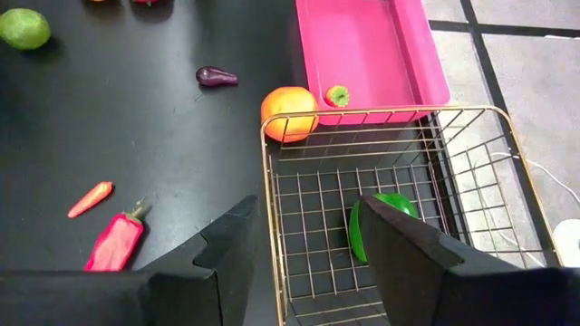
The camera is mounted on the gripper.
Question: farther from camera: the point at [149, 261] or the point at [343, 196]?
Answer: the point at [343, 196]

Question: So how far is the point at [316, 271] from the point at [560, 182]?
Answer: about 1714 mm

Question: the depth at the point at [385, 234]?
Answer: about 85 mm

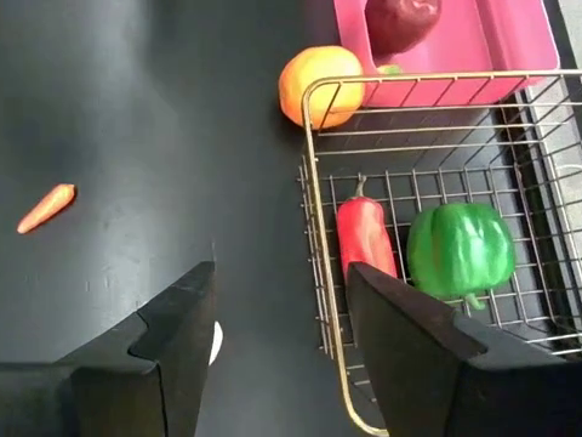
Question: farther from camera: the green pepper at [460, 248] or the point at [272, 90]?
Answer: the point at [272, 90]

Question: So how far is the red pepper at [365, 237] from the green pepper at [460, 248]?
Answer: about 72 mm

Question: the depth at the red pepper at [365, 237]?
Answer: about 343 mm

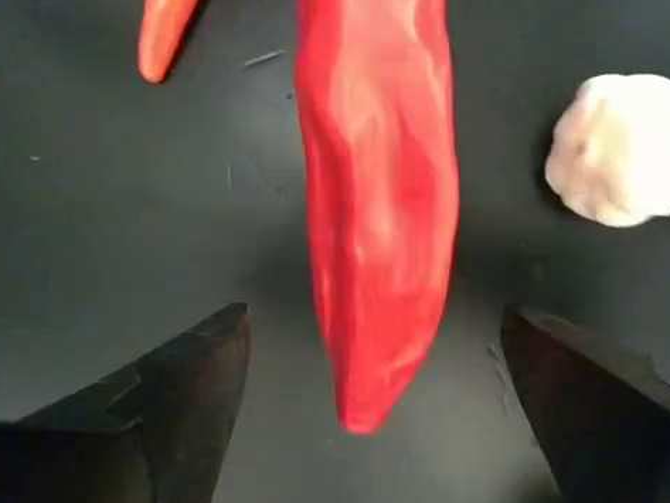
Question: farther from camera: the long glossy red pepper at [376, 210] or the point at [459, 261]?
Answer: the point at [459, 261]

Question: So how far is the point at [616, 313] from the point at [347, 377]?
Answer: about 83 mm

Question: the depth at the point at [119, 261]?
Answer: about 155 mm

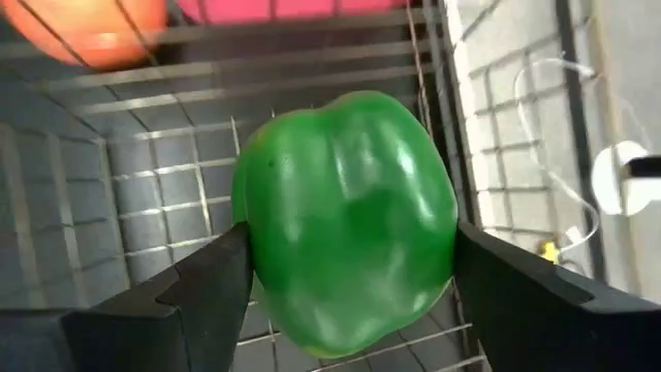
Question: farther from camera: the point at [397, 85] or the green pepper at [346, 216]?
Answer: the point at [397, 85]

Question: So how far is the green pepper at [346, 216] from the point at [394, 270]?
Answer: about 20 mm

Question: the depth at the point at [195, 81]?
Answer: about 230 mm

